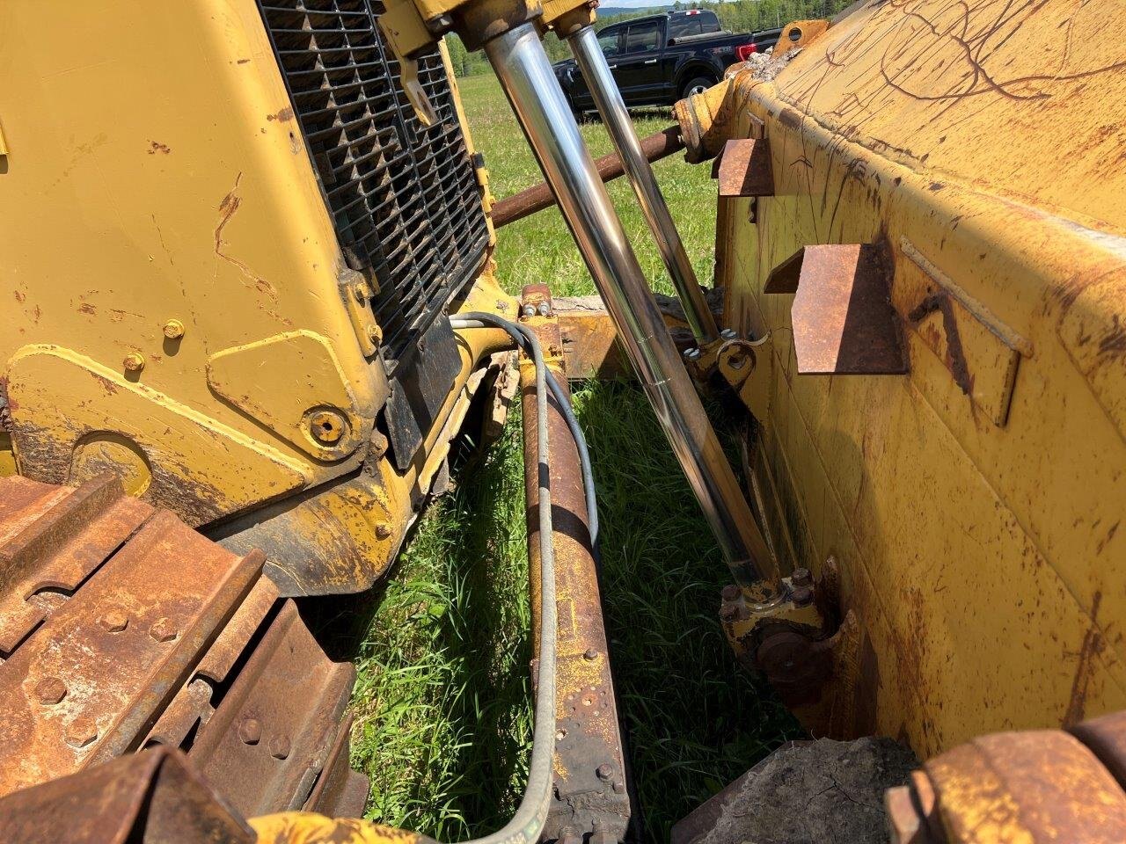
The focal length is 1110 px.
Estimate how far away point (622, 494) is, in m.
2.948
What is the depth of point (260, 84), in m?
1.622
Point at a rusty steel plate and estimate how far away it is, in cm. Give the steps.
Pixel: (276, 722)
Endpoints: (242, 811), (310, 634)
Size in pixels = √((310 − 242)² + (811 − 634)²) = 190 px
Physical size ≈ 28.5 cm
Depth = focal length × physical size / size in pixels = 1110 × 28.5 / 190 = 166.5 cm
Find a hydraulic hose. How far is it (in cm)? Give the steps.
Pixel: (559, 401)
Endpoints: (487, 313), (598, 558)
Size in pixels = √((598 − 487)² + (558 − 313)²) = 269 px
Physical size ≈ 59.0 cm
Depth = focal length × physical size / size in pixels = 1110 × 59.0 / 269 = 243.5 cm
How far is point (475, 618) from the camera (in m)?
2.547
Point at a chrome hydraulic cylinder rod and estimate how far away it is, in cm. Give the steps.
Pixel: (630, 298)
Endpoints: (508, 32), (764, 595)
Size in pixels = √((764 − 508)² + (595 − 32)²) = 618 px
Physical size ≈ 93.8 cm
Depth = focal length × physical size / size in pixels = 1110 × 93.8 / 618 = 168.5 cm
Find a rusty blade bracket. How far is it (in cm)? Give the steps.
Pixel: (841, 309)
Endpoints: (804, 246), (877, 374)
Size in pixels = √((877 − 804)² + (374 − 246)²) = 147 px
Physical size ≈ 19.3 cm
Depth = focal length × physical size / size in pixels = 1110 × 19.3 / 147 = 145.7 cm
